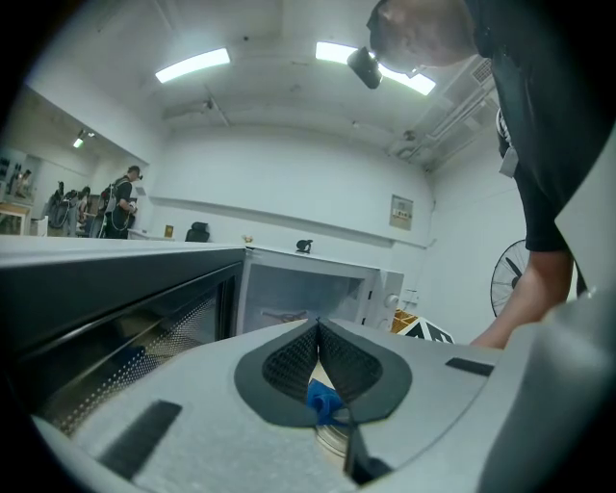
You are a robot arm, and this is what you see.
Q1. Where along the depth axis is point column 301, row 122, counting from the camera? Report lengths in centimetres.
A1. About 192 centimetres.

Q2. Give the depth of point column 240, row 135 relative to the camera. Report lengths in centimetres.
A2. It's about 201 centimetres away.

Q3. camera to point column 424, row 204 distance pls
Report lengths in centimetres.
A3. Depth: 216 centimetres.

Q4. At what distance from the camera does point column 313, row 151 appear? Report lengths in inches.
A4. Approximately 82 inches.

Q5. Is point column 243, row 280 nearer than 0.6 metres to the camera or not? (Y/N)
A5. Y

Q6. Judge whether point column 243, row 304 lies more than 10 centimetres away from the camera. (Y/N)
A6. Y

